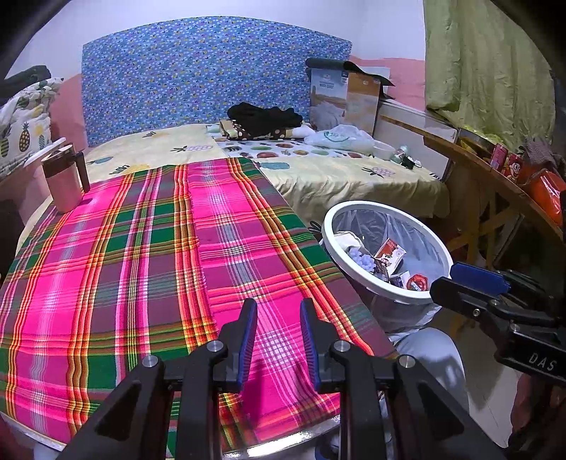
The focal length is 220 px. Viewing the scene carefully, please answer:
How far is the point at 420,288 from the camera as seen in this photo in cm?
30.4

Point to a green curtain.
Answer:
[488, 64]

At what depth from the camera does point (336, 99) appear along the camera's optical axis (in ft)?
3.49

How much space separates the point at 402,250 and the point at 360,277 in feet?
0.67

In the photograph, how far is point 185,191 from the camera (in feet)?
1.21

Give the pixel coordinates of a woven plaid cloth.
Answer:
(149, 255)

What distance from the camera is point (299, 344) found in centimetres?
18.1

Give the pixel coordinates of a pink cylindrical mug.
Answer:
(64,177)

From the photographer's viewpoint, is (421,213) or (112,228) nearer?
(112,228)

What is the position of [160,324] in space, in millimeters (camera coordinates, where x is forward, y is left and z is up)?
(176, 114, -73)

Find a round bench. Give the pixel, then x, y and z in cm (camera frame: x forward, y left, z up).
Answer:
(106, 283), at (19.7, 20.9, -4.3)

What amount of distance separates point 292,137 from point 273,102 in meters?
0.45

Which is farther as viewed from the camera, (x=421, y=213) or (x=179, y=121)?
(x=179, y=121)

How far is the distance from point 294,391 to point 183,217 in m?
0.28

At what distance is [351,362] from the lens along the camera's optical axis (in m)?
0.07

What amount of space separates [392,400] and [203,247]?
0.834ft

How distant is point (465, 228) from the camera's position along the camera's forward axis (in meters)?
0.84

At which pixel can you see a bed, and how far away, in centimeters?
[336, 173], 74.3 centimeters

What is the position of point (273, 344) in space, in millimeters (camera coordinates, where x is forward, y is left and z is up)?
(178, 7, -84)

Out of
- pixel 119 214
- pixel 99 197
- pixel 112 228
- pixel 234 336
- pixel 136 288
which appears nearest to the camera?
pixel 234 336

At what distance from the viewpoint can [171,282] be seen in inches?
8.51

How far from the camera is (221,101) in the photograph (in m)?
1.15

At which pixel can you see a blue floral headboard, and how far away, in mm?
(212,74), 1002 mm
